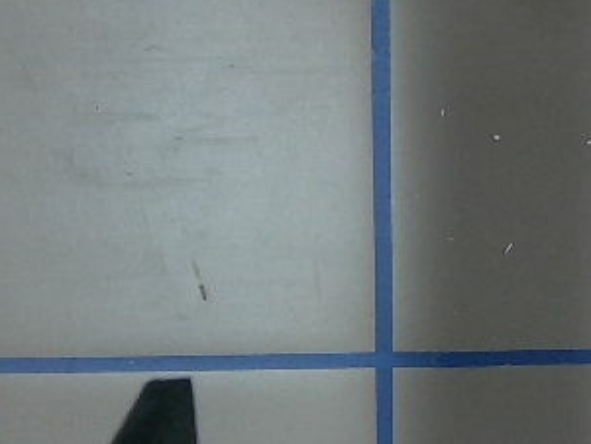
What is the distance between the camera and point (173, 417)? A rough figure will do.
~13cm.
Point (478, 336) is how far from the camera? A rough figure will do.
~53cm.
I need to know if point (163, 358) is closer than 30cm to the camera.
No.
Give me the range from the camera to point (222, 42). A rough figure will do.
~48cm.
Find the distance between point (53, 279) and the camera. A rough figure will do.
~54cm.
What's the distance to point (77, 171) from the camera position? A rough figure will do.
~52cm.
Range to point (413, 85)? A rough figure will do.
~48cm.
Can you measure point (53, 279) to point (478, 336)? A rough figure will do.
~24cm.
